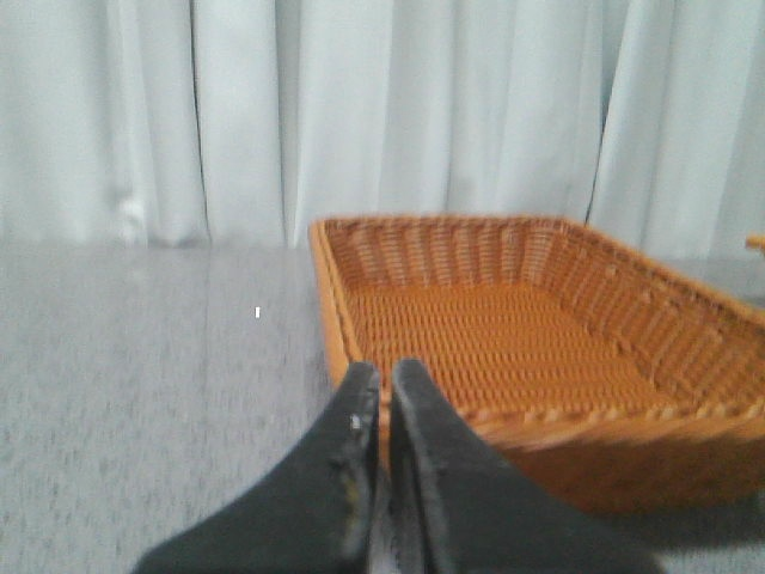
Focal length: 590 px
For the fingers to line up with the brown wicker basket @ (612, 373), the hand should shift 14.7 centimeters to the right.
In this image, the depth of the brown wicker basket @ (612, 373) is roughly 37.1 centimeters.
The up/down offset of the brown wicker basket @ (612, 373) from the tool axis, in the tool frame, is 12.3 centimeters down.
